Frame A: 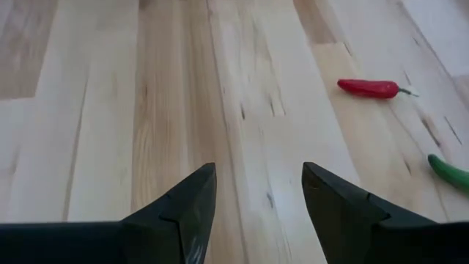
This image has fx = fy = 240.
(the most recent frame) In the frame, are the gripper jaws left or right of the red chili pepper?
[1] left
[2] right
1
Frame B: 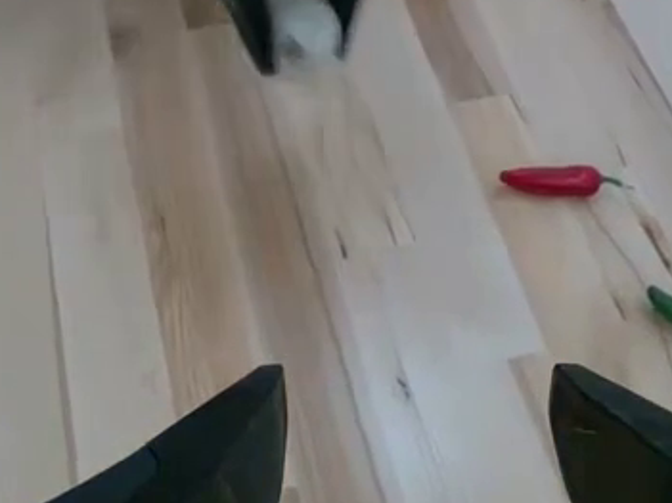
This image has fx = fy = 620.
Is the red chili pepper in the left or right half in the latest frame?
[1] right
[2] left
1
